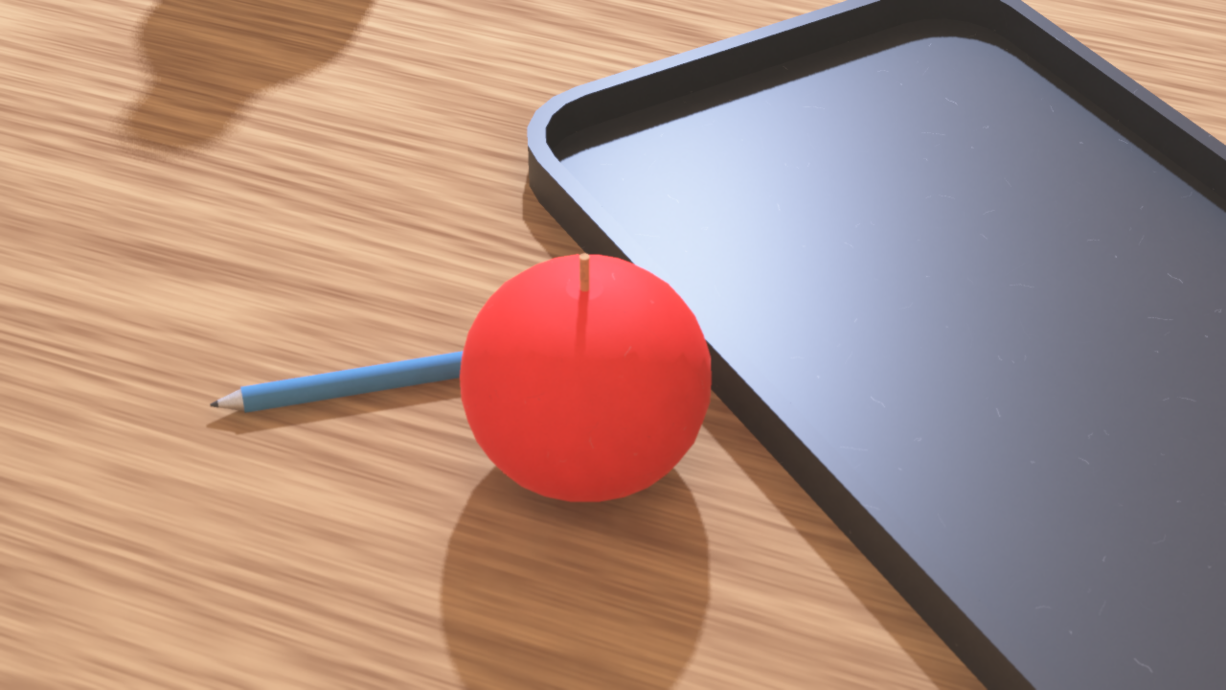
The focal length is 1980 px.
The point at (1167, 437) is at a depth of 21.3 inches.
When the point at (882, 35) and the point at (1099, 627) are compared by camera distance, the farther is the point at (882, 35).
Relative to the camera, the pen at (343, 383) sits at a depth of 21.8 inches.
The z-distance from the camera to the point at (1054, 242) is 23.9 inches.
The range from the camera to the point at (1173, 509) is 20.5 inches.
The distance separating the pen at (343, 383) and the point at (1173, 509) is roughly 9.0 inches.
